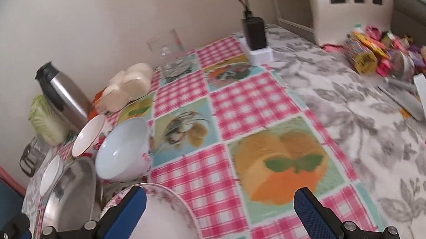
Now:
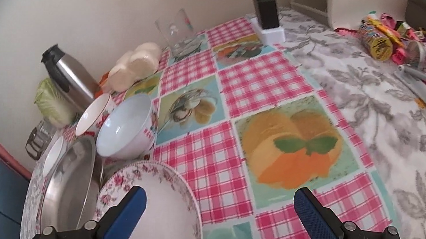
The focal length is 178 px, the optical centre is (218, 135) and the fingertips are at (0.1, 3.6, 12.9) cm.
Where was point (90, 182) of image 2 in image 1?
[93, 205]
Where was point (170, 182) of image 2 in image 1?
[170, 203]
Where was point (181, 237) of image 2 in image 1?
out of view
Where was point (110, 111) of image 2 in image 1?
[106, 133]
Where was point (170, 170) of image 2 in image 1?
[168, 191]
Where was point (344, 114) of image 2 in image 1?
[330, 132]
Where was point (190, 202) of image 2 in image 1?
[190, 220]
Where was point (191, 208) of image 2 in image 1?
[192, 226]
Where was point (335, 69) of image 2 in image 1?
[321, 88]
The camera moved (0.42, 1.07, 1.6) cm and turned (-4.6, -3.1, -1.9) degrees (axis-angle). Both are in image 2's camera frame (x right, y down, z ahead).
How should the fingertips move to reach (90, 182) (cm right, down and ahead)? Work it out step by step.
Match in image 1: (93, 205)
Lens distortion: too large to triangulate
Estimated depth ≈ 16.7 cm
Right of the camera ≈ -15.3 cm
Down from the camera ≈ 5.7 cm
Offset = (right, down, depth) − fingertips = (-15.3, 5.7, 16.7) − (0.1, 3.6, 12.9) = (-15.4, 2.1, 3.8) cm
If I closed now, would that point be between the fingertips? no
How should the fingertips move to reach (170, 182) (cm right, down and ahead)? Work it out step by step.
Match in image 1: (170, 203)
Lens distortion: small
Without the rotation = (170, 203) rotated by (4.6, 3.1, 1.9) degrees = (179, 185)
Parallax in x = 179 − 170 = 9 px, too small to triangulate
Estimated depth ≈ 18.7 cm
Right of the camera ≈ -5.3 cm
Down from the camera ≈ 5.2 cm
Offset = (right, down, depth) − fingertips = (-5.3, 5.2, 18.7) − (0.1, 3.6, 12.9) = (-5.4, 1.6, 5.8) cm
If I closed now, would that point be between the fingertips? no
